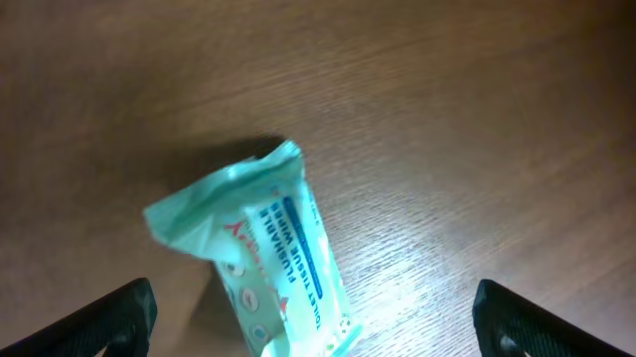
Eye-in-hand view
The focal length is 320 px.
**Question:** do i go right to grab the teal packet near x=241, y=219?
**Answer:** No.

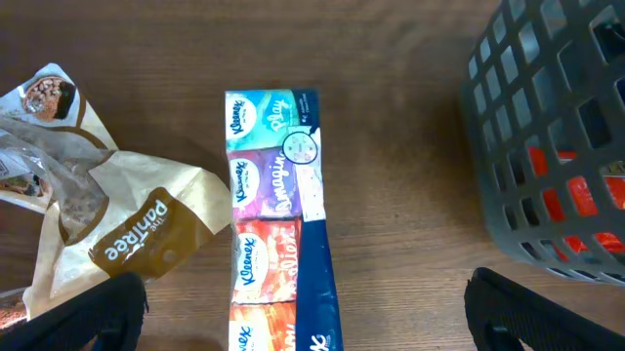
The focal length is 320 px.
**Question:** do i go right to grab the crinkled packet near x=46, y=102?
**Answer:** No.

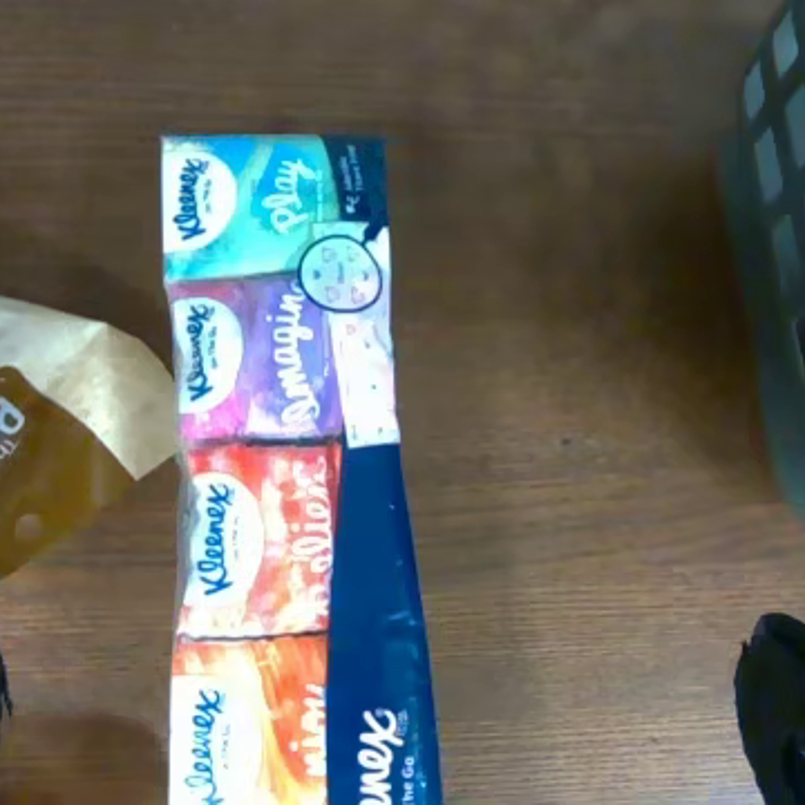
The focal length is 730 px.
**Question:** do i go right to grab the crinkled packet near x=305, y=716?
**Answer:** No.

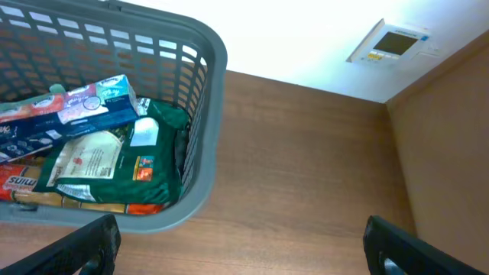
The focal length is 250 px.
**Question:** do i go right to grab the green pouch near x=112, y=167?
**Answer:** No.

